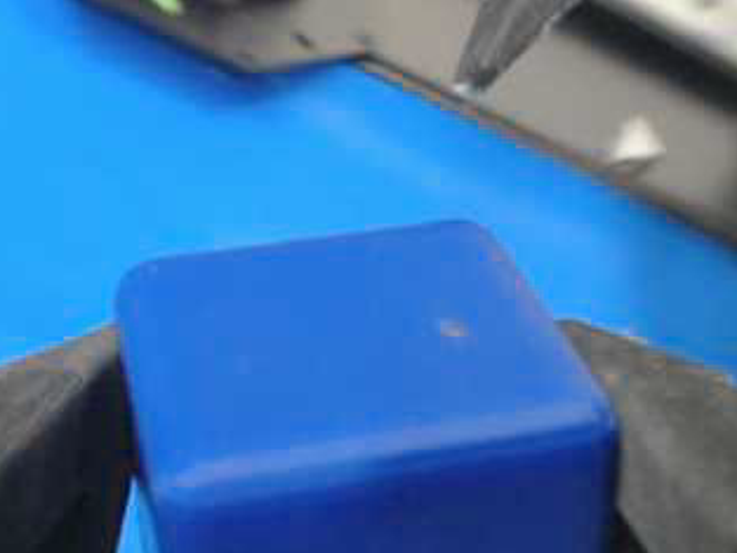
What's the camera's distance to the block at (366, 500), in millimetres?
~112 mm
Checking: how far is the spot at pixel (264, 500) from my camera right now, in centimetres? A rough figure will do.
~11 cm
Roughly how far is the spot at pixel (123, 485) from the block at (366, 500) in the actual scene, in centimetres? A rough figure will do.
~4 cm
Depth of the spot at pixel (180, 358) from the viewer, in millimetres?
~124 mm
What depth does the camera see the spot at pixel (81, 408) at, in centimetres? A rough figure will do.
~13 cm
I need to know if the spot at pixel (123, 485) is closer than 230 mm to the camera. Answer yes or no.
Yes
